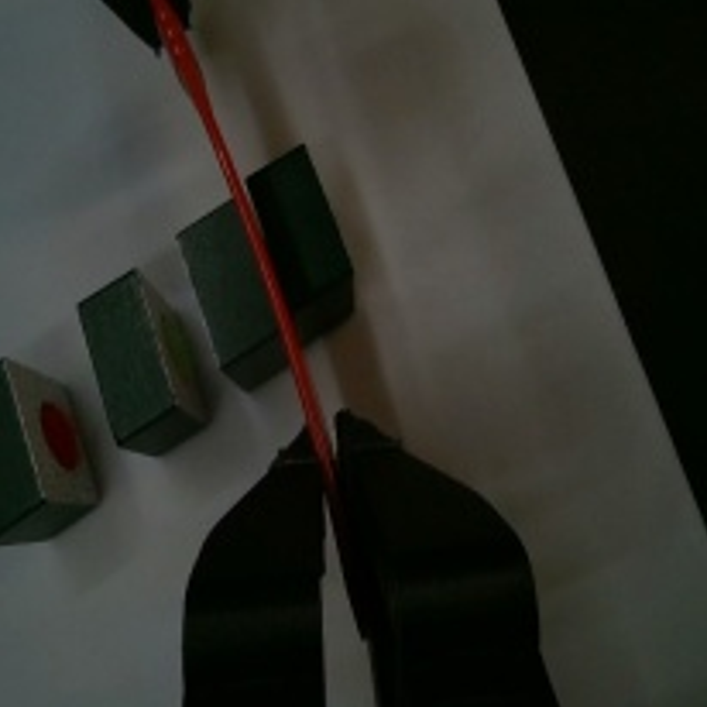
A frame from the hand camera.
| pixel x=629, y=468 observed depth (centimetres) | 17 |
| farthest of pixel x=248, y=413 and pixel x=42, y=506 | pixel x=248, y=413 |
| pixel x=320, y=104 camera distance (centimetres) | 20 |
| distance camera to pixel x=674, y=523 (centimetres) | 17 |
